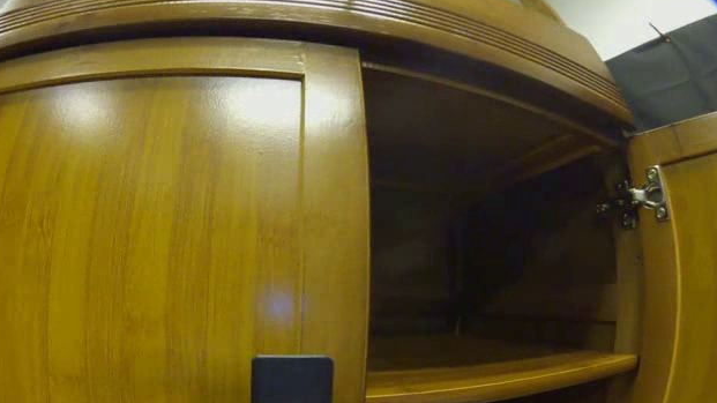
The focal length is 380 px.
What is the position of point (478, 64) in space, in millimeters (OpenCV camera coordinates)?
(92, -118, 248)

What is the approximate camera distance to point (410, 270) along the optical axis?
55.7 cm

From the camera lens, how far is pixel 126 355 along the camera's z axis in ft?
0.43

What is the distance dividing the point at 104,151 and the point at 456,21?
0.27 metres

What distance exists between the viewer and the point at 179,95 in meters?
0.18

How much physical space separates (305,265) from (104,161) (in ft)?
0.40

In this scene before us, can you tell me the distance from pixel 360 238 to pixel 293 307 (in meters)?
0.05

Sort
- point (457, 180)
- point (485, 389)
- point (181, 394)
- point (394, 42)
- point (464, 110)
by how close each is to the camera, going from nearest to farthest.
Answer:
1. point (181, 394)
2. point (485, 389)
3. point (394, 42)
4. point (464, 110)
5. point (457, 180)

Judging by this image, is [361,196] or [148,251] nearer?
[148,251]

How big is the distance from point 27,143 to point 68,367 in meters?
0.14

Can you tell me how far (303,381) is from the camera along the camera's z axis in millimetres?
122

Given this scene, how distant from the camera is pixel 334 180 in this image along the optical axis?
0.627ft

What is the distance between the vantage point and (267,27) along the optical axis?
0.21 metres

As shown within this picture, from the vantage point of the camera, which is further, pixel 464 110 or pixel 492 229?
pixel 492 229

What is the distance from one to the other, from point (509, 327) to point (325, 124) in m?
0.39

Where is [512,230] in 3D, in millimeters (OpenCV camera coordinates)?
(204, 33, 459)

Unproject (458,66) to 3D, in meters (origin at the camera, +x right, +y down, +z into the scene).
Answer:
(0.076, -0.114, 0.248)

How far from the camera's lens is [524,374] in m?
0.21

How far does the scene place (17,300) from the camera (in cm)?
11.8

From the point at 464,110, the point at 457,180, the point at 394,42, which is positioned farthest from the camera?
the point at 457,180

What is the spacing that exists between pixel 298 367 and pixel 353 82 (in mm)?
178

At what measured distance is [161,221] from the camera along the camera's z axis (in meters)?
0.16

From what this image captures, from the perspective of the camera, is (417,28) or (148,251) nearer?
(148,251)
